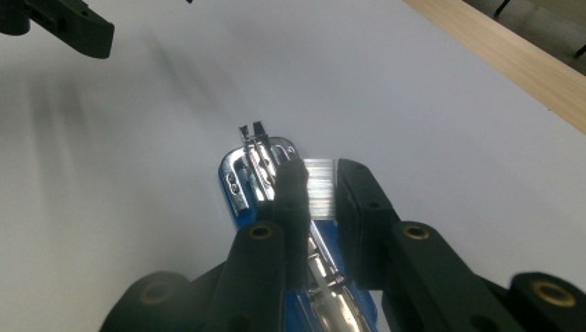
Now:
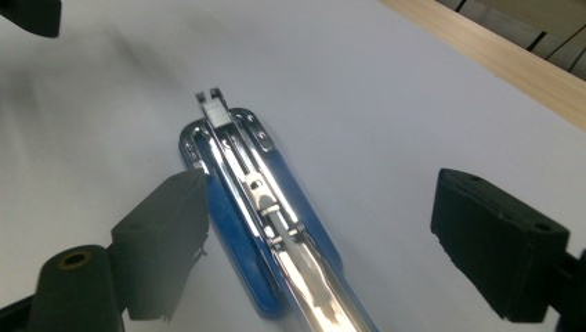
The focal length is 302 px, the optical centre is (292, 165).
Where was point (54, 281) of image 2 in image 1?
on the gripper
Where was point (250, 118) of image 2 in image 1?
[290, 149]
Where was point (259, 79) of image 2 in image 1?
[297, 101]
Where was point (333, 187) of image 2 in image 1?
hidden
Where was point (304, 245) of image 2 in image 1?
[341, 297]
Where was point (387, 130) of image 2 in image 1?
[428, 166]
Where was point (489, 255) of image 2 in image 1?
on the gripper
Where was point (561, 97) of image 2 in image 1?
out of view
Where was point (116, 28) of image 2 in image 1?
[158, 38]
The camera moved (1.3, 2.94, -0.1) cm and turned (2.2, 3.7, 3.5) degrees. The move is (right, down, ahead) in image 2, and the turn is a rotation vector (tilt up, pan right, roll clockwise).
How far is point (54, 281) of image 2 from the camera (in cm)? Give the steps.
In image 1: it moves with the camera, so can't triangulate
Estimated depth ≈ 5.6 cm
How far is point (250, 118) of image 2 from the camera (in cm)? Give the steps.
In image 1: (290, 149)
Lens distortion: small
Without the rotation = (290, 149) rotated by (-2.2, -3.7, -3.5) degrees = (270, 161)
Shift in y = 161 − 118 = 43 px
Pixels from centre = 161 − 165 = -4 px
Depth = (focal length × move down − pixels from centre × move ahead) / shift = (302 × 2.94 − (-4) × (-0.1)) / 43 = (887.88 − 0.4) / 43 = 887.48 / 43 = 20.6 cm
